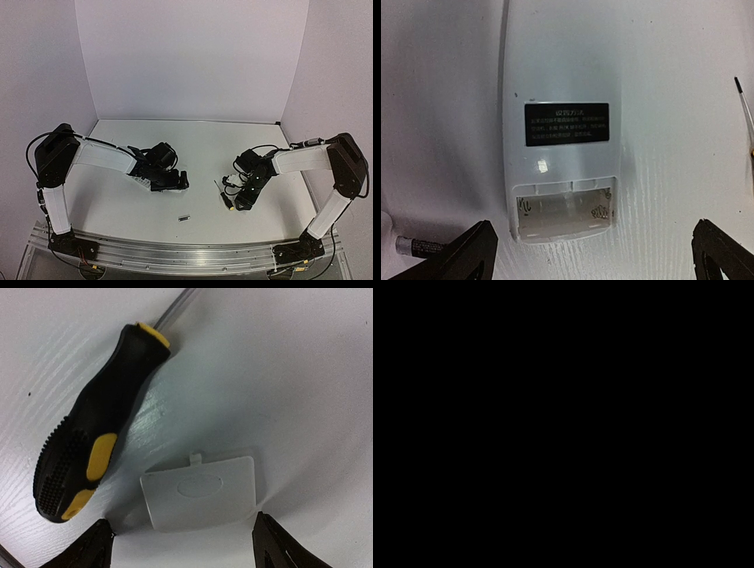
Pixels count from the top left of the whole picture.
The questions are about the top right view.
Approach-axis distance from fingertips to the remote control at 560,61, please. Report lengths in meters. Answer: 0.036
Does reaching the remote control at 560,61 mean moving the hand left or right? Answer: left
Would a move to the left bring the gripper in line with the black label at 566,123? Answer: Yep.
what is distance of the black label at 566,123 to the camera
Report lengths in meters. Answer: 0.098
